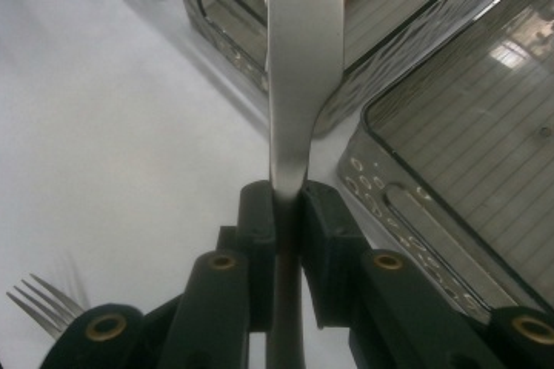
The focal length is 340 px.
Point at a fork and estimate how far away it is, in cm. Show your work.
Location: (54, 312)
Edge pixels: (31, 317), (57, 289)
Apparent size = sqrt((57 - 31)**2 + (317 - 289)**2) = 38 px
True size ~ 2.3 cm
Depth = focal length * true size / apparent size = 340 * 2.3 / 38 = 20.6 cm
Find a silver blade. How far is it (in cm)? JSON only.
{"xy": [305, 22], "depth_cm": 8.0}
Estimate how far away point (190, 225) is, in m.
0.227
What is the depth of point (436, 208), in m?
0.150
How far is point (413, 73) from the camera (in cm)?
16.6
